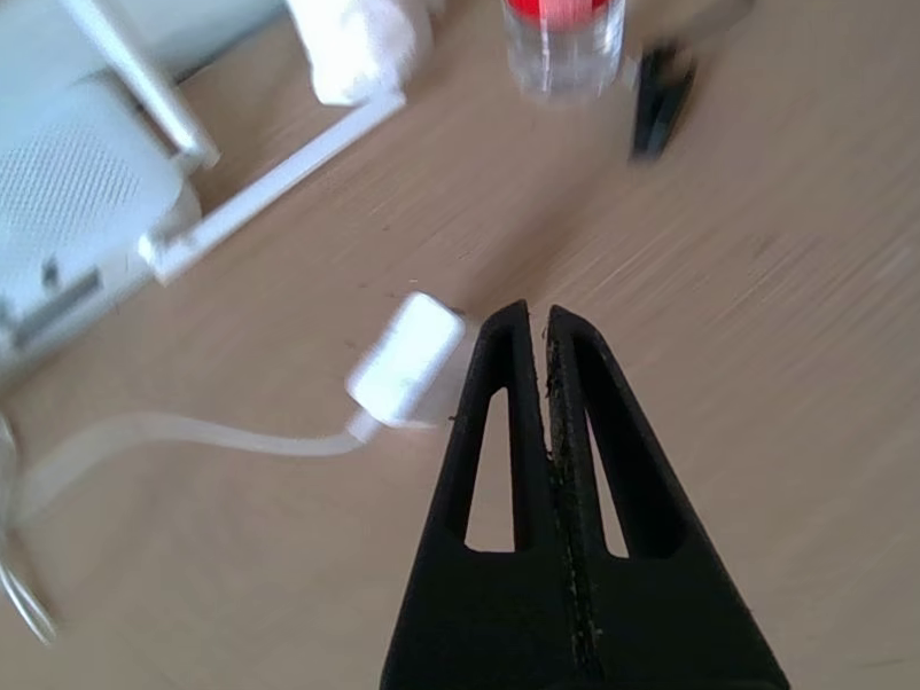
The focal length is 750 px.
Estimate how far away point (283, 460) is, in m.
0.367
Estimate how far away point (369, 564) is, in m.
0.343
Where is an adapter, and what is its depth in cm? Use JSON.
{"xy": [407, 361], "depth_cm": 33.0}
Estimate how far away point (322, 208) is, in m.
0.422
